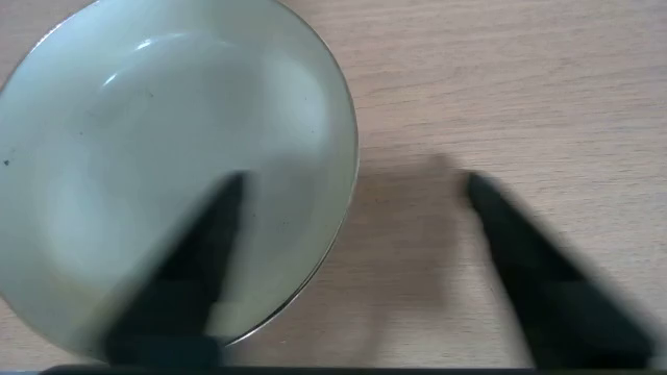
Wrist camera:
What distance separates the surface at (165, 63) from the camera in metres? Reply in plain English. The z-distance from the camera to the surface at (165, 63) is 0.163 meters.
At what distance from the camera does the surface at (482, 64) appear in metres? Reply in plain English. Along the camera's viewing axis, the surface at (482, 64) is 0.157 meters out.
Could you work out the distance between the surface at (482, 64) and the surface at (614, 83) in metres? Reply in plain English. The Euclidean distance from the surface at (482, 64) to the surface at (614, 83) measures 0.057 meters.
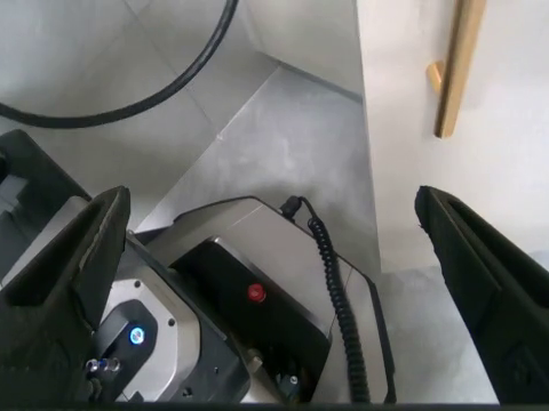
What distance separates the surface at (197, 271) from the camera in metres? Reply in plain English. The z-distance from the camera to the surface at (197, 271) is 0.739 meters.
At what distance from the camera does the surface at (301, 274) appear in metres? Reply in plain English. Along the camera's viewing axis, the surface at (301, 274) is 0.752 meters out.
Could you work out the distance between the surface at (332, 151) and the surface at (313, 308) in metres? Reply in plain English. The Euclidean distance from the surface at (332, 151) to the surface at (313, 308) measures 0.372 meters.
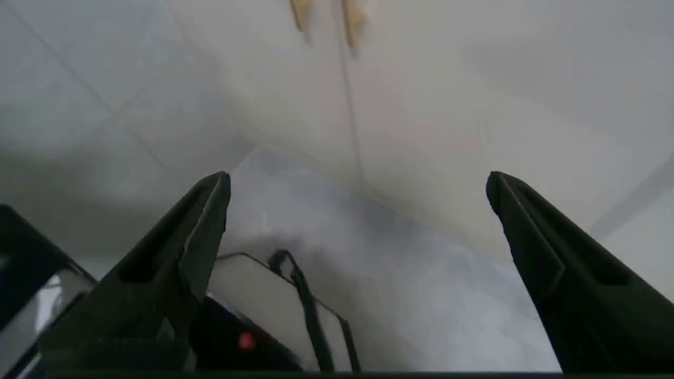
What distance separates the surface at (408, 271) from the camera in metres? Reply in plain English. The z-distance from the camera to the surface at (408, 271) is 0.808 meters.
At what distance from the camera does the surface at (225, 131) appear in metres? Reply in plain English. Along the camera's viewing axis, the surface at (225, 131) is 0.937 meters out.
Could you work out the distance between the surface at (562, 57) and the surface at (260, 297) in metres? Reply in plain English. The Euclidean distance from the surface at (562, 57) to the surface at (260, 297) measures 0.708 meters.
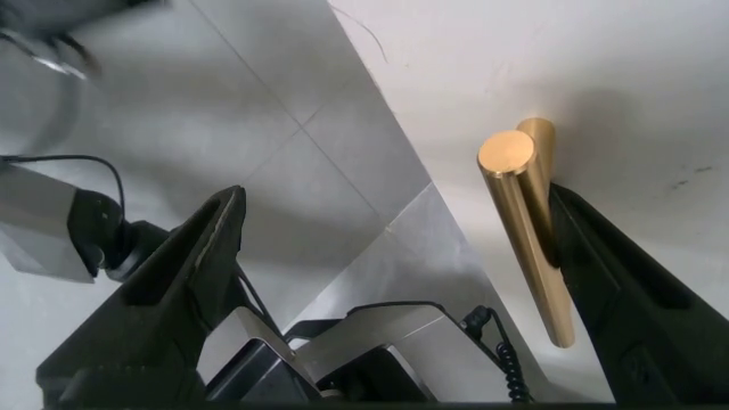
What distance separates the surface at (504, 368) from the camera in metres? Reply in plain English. The z-distance from the camera to the surface at (504, 368) is 0.645 meters.
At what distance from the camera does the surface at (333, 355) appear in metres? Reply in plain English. Along the camera's viewing axis, the surface at (333, 355) is 0.687 meters out.
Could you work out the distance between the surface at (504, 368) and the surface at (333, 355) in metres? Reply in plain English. The Euclidean distance from the surface at (504, 368) to the surface at (333, 355) measures 0.303 meters.
